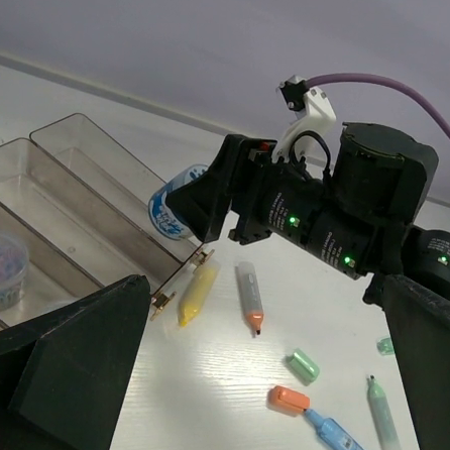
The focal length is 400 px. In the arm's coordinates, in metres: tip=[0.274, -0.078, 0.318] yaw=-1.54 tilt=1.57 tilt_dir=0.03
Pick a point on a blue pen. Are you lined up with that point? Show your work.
Blue pen: pixel (332, 434)
Spot straight below the gripper: (113, 442)
Error right in the picture: about 0.241 m
Error up in the picture: about 0.030 m
Picture right, in the arm's axes = (cos(yaw), sin(yaw)) = (cos(-1.54), sin(-1.54)) = (0.031, -1.000)
Picture up, in the arm's axes = (-sin(yaw), cos(yaw)) = (1.000, 0.031)
Move = error right * picture right + error up * picture up = 0.241 * (0.031, -1.000) + 0.030 * (1.000, 0.031) = (0.037, -0.240) m
Target = tip + move = (0.274, -0.078) + (0.037, -0.240) = (0.311, -0.318) m
Distance to move = sqrt(0.037^2 + (-0.240)^2) = 0.243 m
Lined up (within 0.02 m)? 0.243 >= 0.02, so no
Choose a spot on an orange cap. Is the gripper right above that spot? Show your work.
Orange cap: pixel (285, 399)
Spot straight below the gripper: (113, 442)
Error right in the picture: about 0.175 m
Error up in the picture: about 0.060 m
Picture right, in the arm's axes = (cos(yaw), sin(yaw)) = (cos(-1.54), sin(-1.54)) = (0.031, -1.000)
Picture up, in the arm's axes = (-sin(yaw), cos(yaw)) = (1.000, 0.031)
Move = error right * picture right + error up * picture up = 0.175 * (0.031, -1.000) + 0.060 * (1.000, 0.031) = (0.065, -0.173) m
Target = tip + move = (0.274, -0.078) + (0.065, -0.173) = (0.339, -0.251) m
Distance to move = sqrt(0.065^2 + (-0.173)^2) = 0.185 m
Lined up (within 0.02 m)? 0.185 >= 0.02, so no
